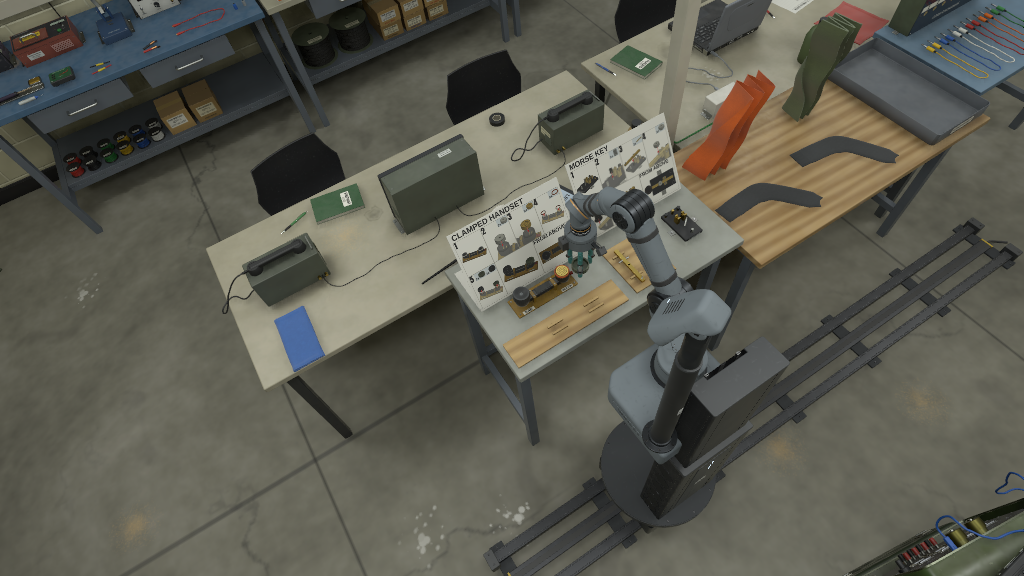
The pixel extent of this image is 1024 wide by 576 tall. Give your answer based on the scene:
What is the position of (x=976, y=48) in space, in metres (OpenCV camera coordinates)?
(1.954, -1.008, 2.467)

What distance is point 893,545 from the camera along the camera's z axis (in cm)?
227.1

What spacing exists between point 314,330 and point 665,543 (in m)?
1.606

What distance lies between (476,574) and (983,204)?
10.306ft

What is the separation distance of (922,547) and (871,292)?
1310 millimetres

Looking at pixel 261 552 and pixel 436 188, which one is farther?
pixel 261 552

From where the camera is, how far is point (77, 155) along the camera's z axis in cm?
352.5

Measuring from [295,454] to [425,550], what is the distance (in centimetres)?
75.9

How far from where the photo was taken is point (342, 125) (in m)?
3.853

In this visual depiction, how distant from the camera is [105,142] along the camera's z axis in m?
3.489

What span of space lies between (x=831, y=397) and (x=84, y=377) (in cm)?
362.7

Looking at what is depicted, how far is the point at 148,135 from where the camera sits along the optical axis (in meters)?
3.565

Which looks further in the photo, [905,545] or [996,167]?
[996,167]

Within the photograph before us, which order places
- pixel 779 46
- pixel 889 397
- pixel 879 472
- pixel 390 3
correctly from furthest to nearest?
pixel 390 3
pixel 779 46
pixel 889 397
pixel 879 472

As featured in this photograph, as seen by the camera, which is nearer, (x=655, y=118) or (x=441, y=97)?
(x=655, y=118)

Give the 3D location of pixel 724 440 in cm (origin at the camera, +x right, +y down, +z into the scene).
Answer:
(61.0, 43.8, 168.3)

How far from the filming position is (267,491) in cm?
260.2

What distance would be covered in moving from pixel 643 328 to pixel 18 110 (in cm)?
320.5

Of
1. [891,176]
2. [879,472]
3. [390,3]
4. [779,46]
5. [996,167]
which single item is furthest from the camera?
[390,3]

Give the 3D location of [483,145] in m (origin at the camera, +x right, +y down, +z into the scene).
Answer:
(-0.125, -0.626, 2.577)

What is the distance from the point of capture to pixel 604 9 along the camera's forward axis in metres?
4.271

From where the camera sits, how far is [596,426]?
2.626 metres

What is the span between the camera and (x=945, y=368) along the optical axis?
262.5 cm
